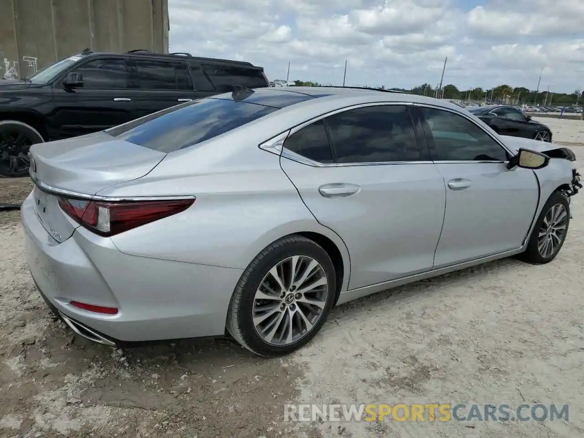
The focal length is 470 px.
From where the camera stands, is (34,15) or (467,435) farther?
(34,15)

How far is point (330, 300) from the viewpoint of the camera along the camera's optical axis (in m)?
2.90

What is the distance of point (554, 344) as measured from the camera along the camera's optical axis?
10.2ft

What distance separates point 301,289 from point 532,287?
2367 millimetres

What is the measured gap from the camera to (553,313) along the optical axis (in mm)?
3559

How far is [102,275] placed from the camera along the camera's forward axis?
2.14m

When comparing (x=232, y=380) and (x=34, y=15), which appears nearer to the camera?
(x=232, y=380)

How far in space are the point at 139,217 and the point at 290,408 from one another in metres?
1.22

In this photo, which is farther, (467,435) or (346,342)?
(346,342)

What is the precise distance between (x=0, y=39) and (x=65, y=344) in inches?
634

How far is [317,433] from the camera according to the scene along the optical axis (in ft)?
7.37

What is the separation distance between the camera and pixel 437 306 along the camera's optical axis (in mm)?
3566

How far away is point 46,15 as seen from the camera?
53.1 feet

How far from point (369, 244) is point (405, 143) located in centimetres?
79

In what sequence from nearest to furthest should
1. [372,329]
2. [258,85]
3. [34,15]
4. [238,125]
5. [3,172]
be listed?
[238,125], [372,329], [3,172], [258,85], [34,15]

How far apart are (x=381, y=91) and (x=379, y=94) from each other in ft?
0.80

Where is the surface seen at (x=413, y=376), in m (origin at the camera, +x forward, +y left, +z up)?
(2.70, -0.70, -0.91)

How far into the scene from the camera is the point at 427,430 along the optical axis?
7.54 feet

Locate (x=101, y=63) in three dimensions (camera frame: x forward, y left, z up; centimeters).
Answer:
(715, 291, 237)

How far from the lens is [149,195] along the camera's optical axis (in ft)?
7.15

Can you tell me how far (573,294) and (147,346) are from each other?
3.44 metres

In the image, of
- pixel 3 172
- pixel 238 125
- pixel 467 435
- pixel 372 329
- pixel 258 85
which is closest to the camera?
pixel 467 435

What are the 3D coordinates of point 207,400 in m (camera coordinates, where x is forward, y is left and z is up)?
(2.42, 0.43, -0.94)
